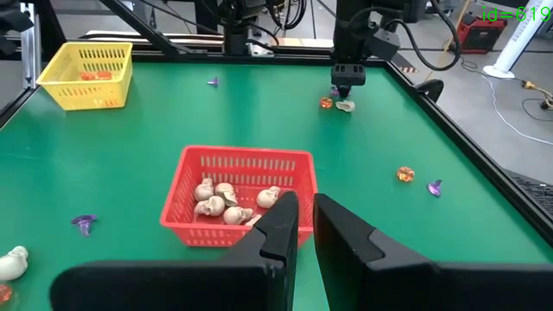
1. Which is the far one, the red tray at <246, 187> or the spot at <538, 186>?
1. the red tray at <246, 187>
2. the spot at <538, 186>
2
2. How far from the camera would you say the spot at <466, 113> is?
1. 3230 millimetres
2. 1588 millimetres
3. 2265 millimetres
3
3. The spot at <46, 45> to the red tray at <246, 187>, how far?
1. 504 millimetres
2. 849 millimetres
1
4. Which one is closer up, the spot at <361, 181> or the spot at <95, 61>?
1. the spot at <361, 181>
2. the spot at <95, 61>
1
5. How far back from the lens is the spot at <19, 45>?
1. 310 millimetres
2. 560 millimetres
2
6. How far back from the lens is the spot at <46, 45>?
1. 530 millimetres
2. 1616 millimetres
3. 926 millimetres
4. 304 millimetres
1
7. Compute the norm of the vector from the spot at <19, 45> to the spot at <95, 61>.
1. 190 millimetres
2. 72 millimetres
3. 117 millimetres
1
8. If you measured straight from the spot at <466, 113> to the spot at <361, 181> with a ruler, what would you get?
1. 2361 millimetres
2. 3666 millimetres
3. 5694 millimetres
1
